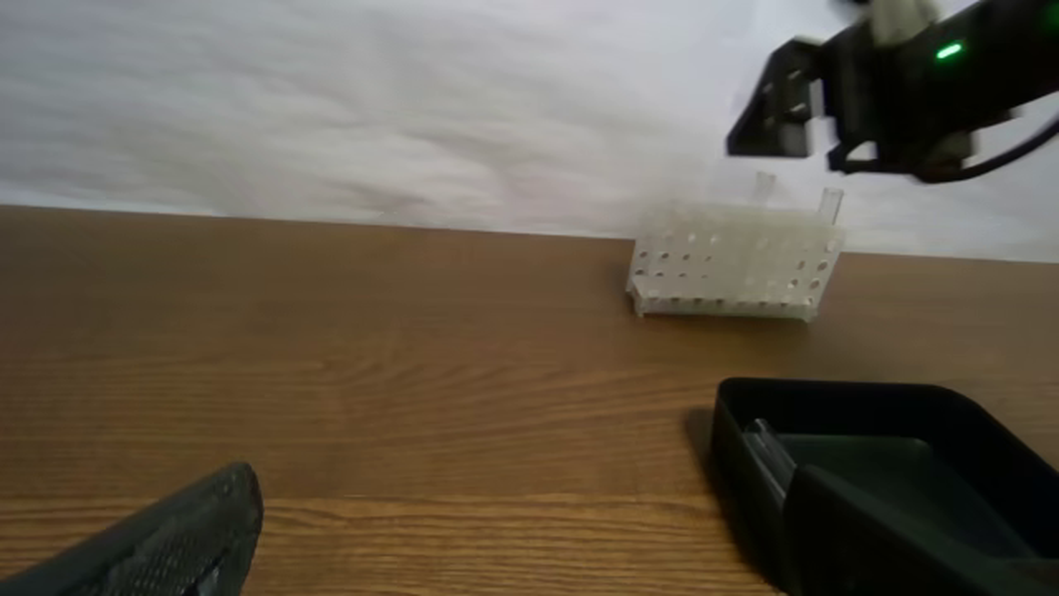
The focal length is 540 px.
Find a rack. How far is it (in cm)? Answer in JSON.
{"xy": [735, 265], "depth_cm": 48.6}
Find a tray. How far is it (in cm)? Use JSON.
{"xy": [828, 421], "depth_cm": 37.2}
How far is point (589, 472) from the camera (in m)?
0.330
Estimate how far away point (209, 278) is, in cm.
48.7
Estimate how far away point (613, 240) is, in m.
0.649
